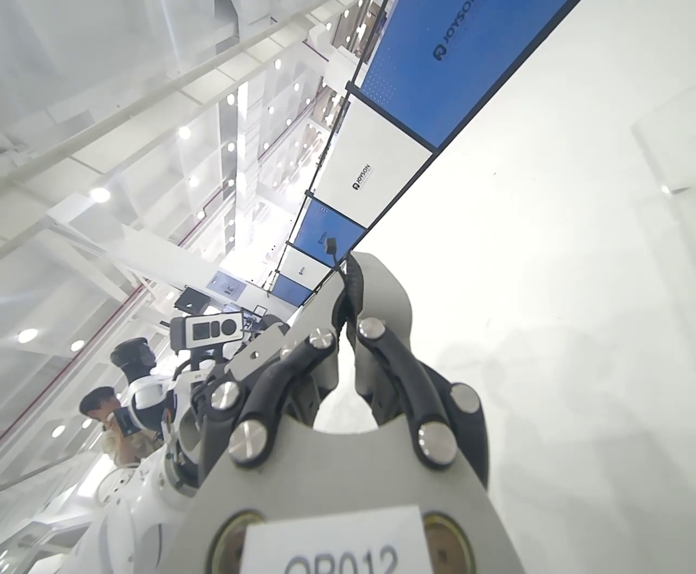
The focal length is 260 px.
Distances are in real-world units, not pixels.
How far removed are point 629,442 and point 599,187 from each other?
137 millimetres

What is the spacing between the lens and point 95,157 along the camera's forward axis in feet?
13.89

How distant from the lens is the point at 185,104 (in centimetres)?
493.4

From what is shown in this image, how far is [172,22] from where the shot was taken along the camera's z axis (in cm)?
445.0

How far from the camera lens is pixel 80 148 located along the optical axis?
4.18m

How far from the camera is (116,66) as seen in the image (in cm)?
411.9

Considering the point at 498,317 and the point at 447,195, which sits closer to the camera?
the point at 498,317

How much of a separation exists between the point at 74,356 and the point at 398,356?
8271 mm

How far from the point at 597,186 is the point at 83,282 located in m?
7.53

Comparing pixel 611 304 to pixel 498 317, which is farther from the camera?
pixel 498 317

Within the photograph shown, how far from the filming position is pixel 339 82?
727.5cm

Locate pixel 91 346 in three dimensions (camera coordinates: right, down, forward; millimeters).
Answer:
(-5708, 1587, 5254)

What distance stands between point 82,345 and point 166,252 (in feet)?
10.54

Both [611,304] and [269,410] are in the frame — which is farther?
[611,304]

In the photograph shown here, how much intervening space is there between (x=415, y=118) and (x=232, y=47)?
6.06m

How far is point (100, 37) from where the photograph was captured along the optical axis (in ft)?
12.16

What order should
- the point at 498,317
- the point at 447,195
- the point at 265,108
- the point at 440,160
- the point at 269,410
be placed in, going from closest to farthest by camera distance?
1. the point at 269,410
2. the point at 498,317
3. the point at 447,195
4. the point at 440,160
5. the point at 265,108

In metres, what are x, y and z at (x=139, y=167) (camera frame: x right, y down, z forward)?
(-4.262, -2.130, 4.838)

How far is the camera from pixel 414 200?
1.521 feet

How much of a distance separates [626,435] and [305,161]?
7930mm

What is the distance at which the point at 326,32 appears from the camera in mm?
7010

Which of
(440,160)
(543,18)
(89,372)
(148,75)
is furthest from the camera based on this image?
(89,372)

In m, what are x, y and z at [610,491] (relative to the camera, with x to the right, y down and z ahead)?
(0.089, 0.076, 0.084)
